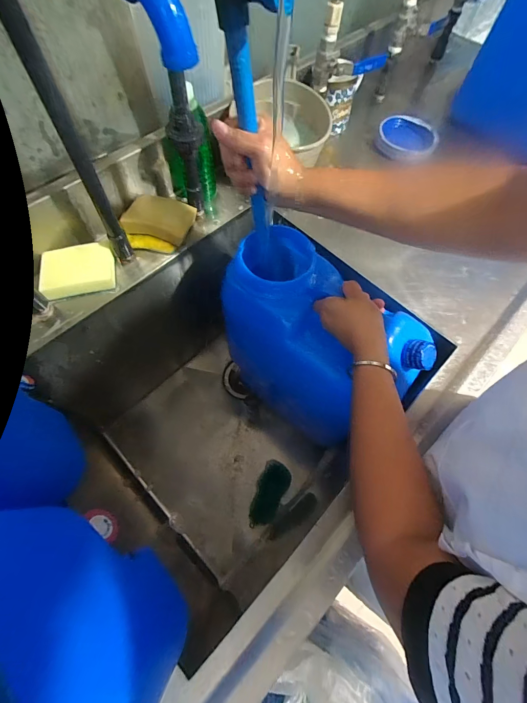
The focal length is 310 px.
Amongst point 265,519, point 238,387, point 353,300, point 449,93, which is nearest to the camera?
point 353,300

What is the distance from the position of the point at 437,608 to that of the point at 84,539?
0.242m

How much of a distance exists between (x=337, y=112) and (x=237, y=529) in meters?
0.895

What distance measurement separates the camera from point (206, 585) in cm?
59.0

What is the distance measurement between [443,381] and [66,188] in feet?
1.977

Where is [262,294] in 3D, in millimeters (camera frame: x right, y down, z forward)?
(-1, -82, 450)

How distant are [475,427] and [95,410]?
0.752m

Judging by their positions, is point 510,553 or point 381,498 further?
point 381,498

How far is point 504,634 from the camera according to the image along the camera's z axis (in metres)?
0.151

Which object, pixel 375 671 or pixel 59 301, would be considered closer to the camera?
pixel 59 301

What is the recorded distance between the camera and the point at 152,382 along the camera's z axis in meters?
0.832

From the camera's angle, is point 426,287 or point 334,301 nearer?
point 334,301

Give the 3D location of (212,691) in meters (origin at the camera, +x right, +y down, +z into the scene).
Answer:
(-0.050, 0.330, 0.306)

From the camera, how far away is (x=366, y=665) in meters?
0.570

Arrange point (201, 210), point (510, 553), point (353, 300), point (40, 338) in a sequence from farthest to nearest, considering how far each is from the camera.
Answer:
point (201, 210), point (40, 338), point (353, 300), point (510, 553)

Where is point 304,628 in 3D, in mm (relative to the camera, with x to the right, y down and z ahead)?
(42, 283, 322)

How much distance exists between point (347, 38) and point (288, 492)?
0.972m

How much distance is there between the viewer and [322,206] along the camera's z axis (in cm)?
36.8

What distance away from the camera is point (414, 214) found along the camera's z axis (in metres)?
0.333

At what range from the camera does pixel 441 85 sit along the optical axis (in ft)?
3.224

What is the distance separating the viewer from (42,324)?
1.547 feet

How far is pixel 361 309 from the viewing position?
0.388m

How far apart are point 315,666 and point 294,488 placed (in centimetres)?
30.4
